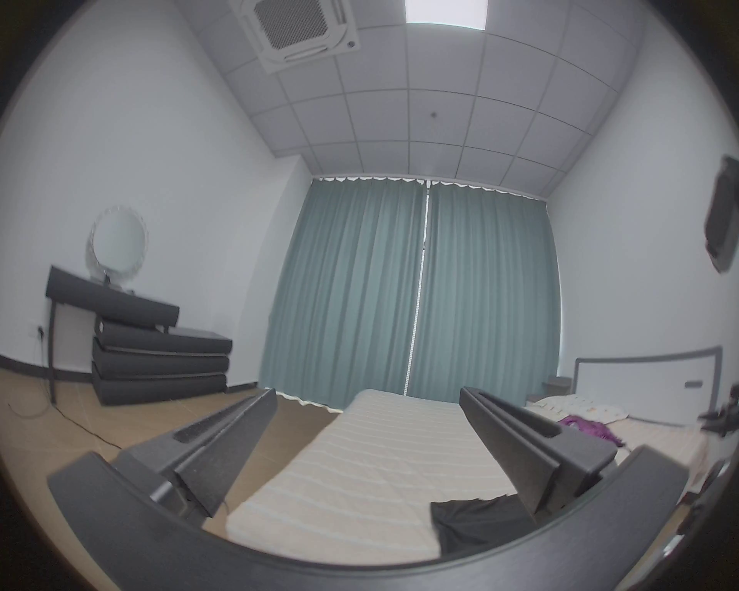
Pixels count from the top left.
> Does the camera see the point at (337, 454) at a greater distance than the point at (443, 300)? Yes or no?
No
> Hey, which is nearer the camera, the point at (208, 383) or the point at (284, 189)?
The point at (208, 383)
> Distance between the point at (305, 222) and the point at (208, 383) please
213 centimeters
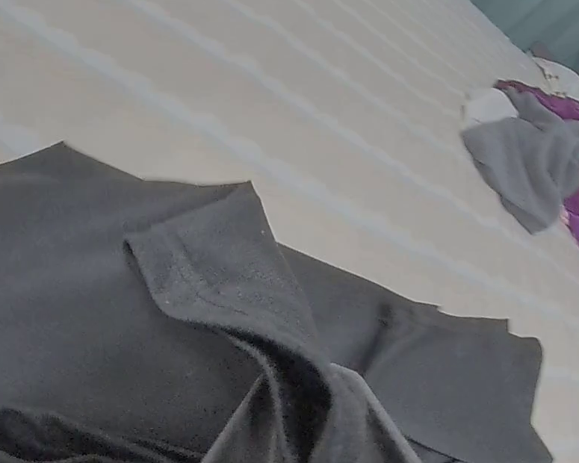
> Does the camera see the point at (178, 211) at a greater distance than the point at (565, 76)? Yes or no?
No
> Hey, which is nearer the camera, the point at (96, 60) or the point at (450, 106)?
The point at (96, 60)
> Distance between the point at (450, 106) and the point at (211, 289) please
44 centimeters
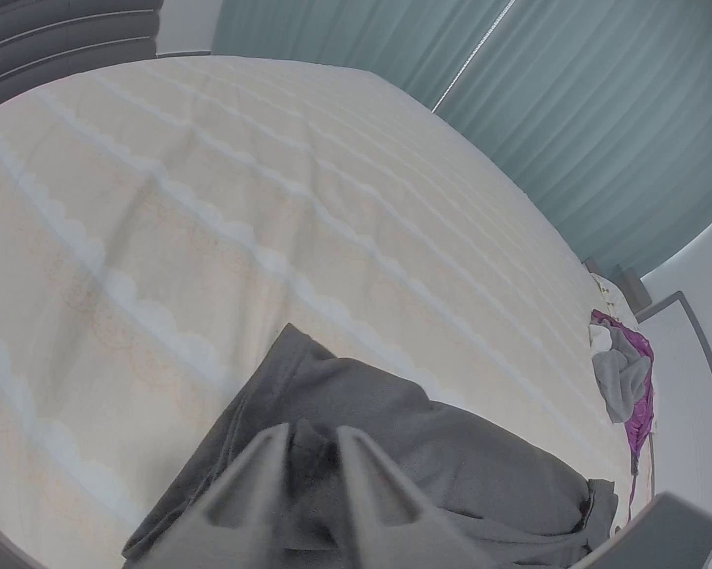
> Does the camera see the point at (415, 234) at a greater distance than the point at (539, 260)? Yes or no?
No
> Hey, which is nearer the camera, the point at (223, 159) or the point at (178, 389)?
The point at (178, 389)
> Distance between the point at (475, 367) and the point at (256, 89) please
46 centimeters
